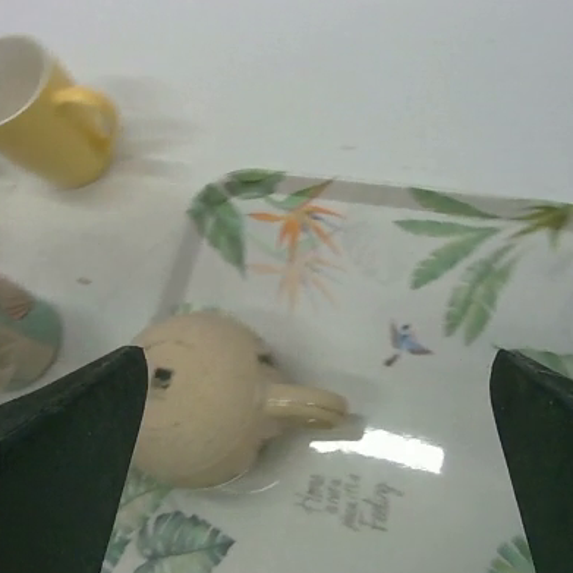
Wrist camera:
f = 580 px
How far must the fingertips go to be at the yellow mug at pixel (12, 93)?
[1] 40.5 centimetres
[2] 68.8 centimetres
[1]
